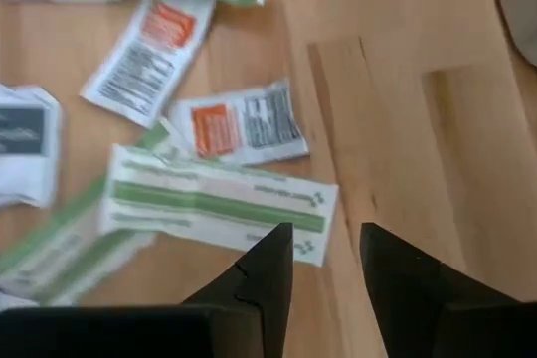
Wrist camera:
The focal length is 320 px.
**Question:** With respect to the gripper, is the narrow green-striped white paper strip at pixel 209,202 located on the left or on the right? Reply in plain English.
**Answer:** Horizontally, the narrow green-striped white paper strip at pixel 209,202 is offset from the gripper to the left.

